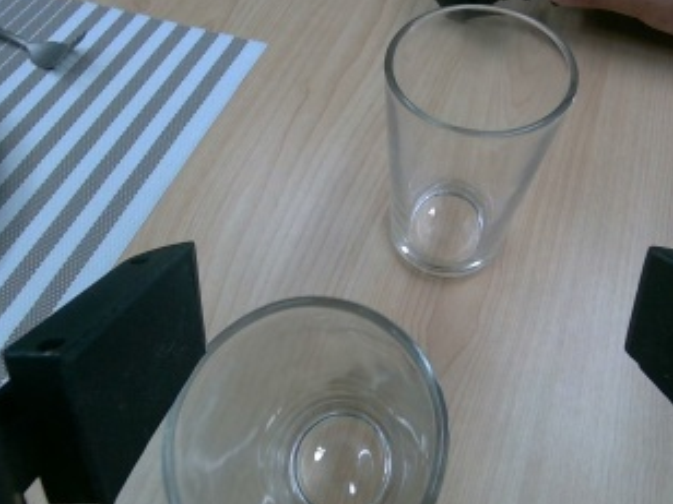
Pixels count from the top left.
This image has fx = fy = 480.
Query: Distance of the surface at [195, 123] from the lens?
Result: 29.8 cm
Query: Can you tell if the surface at [86, 81] is more than 50 cm away from the camera? Write 1 for yes and 0 for no.
Result: 0
Query: Distance of the surface at [573, 199] relative to the surface at [518, 365]?
Result: 10.1 cm
Query: What's the z-distance of the surface at [551, 116] from the camera?
Result: 14.0 cm
Query: Is the surface at [573, 199] further away from the camera than the surface at [518, 365]? Write 1 for yes and 0 for no.
Result: 1
Query: If I'm looking through this camera, how far away is the surface at [228, 317]?
Result: 23.7 cm
